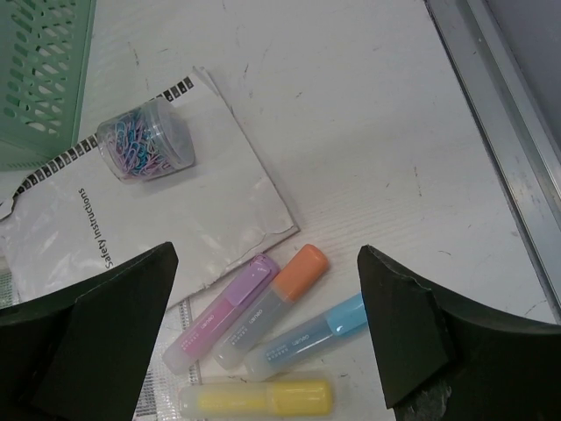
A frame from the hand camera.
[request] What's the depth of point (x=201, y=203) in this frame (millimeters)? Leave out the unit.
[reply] 296
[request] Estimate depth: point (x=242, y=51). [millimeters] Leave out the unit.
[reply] 324
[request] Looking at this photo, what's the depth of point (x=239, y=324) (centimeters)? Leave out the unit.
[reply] 26.8
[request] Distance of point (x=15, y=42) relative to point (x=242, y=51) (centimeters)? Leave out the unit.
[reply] 19.7
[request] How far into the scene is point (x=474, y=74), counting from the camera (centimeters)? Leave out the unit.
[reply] 27.7
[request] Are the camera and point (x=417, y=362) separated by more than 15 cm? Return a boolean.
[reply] false
